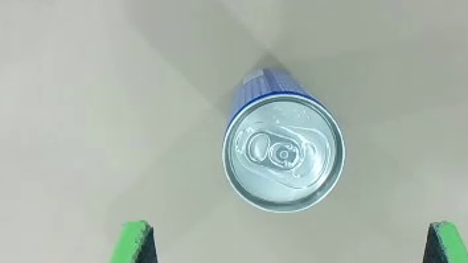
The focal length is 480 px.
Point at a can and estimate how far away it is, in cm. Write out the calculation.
Position in the image: (283, 144)
Edges: (234, 187), (319, 102)
Span in pixels = sqrt((319 - 234)^2 + (187 - 102)^2) = 120 px
Actual span ≈ 5.2 cm
Distance = focal length * actual span / span in pixels = 480 * 5.2 / 120 = 20.8 cm
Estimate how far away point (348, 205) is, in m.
0.352
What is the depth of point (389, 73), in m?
0.339
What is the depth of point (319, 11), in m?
0.326
